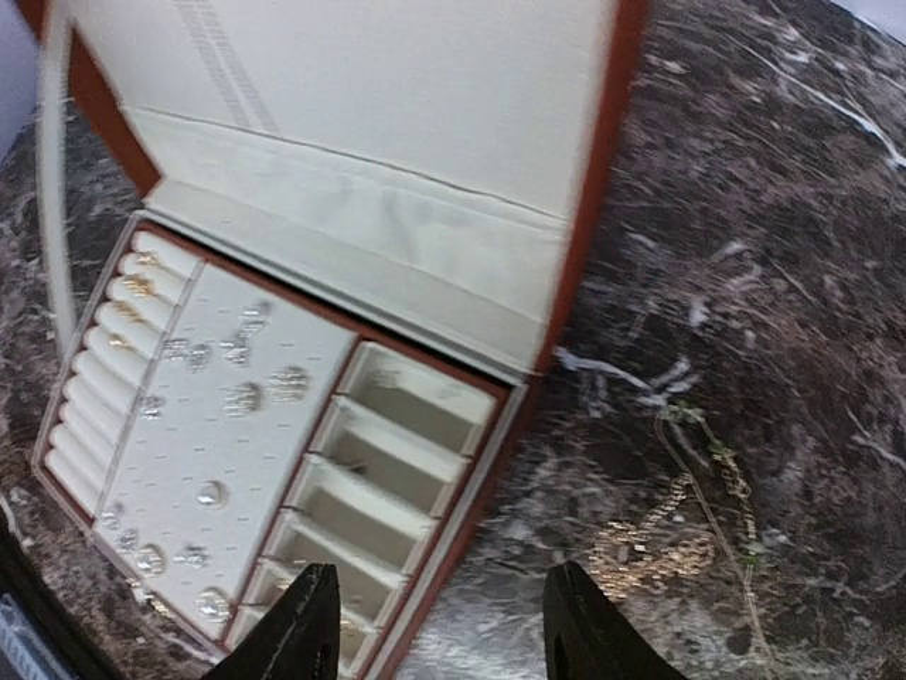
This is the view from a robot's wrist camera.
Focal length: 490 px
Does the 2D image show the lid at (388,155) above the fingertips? yes
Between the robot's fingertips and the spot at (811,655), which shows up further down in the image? the spot at (811,655)
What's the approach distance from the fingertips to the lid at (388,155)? 8.6 centimetres
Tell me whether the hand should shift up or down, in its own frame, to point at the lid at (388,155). up
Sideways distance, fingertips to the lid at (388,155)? left: 1.6 centimetres
